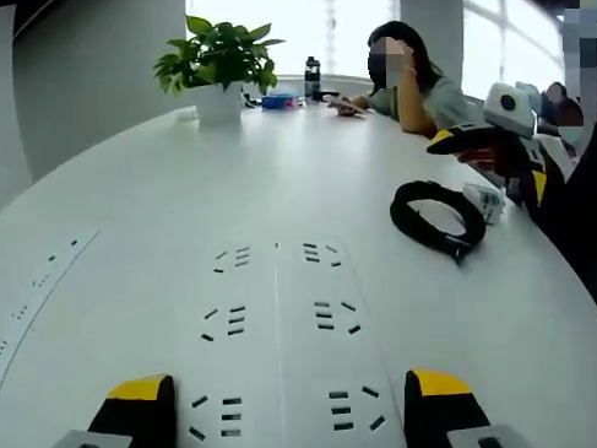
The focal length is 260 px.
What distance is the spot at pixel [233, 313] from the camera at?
10.7 centimeters

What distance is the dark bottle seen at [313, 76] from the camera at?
106.5 centimeters

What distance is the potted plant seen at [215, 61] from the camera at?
57.2 centimeters

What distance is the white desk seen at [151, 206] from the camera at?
26.6 centimeters

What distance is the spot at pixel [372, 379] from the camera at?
8.1 centimeters

